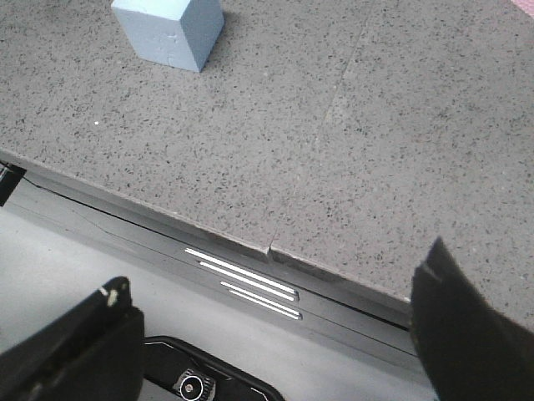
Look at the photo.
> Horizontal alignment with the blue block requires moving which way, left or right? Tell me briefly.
Left, judging by the image.
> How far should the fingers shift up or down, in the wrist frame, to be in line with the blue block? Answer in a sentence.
Jog 73 millimeters up.
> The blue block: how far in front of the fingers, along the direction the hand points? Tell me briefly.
Close to 241 millimeters.
